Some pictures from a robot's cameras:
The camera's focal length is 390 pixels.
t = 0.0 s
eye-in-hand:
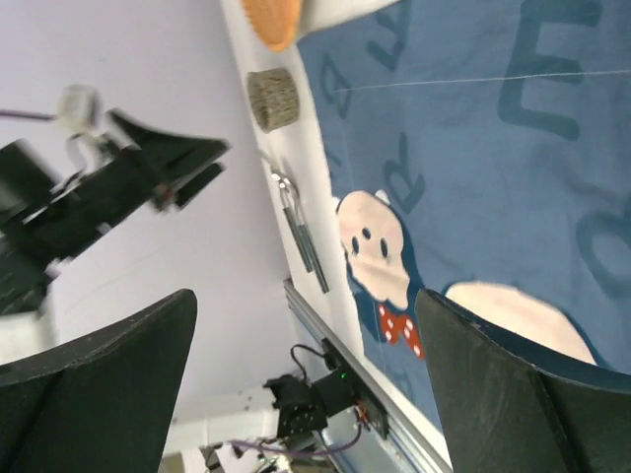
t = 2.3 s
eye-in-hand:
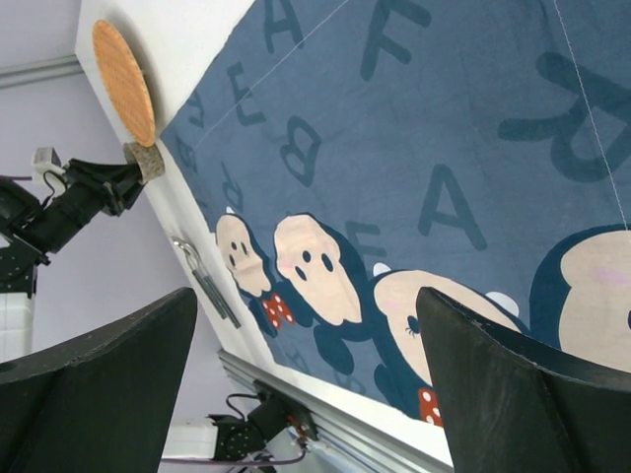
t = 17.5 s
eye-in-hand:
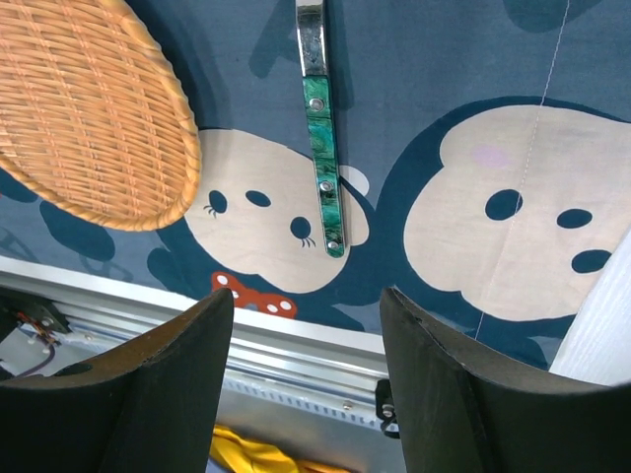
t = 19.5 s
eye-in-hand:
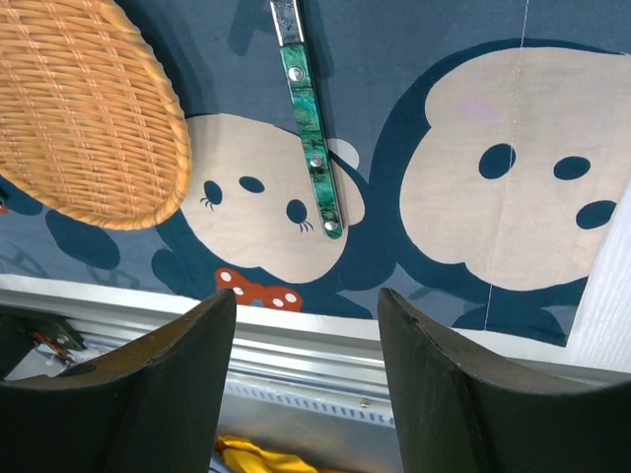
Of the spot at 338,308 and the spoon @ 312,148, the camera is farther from the spot at 338,308.
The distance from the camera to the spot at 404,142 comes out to 0.188 meters.
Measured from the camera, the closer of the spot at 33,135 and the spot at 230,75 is the spot at 230,75.
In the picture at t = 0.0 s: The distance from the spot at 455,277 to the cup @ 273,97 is 0.280 meters.
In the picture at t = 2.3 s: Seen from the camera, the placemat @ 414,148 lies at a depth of 0.252 meters.
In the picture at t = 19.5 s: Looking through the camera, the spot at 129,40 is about 0.169 meters away.
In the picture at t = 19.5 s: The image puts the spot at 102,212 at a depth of 0.270 meters.
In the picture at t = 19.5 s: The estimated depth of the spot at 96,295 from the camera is 0.406 meters.
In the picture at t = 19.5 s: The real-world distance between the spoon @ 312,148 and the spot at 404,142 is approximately 0.046 meters.
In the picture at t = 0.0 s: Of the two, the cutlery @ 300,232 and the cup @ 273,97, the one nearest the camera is the cup.
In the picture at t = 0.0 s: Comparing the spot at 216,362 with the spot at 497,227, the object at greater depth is the spot at 216,362.
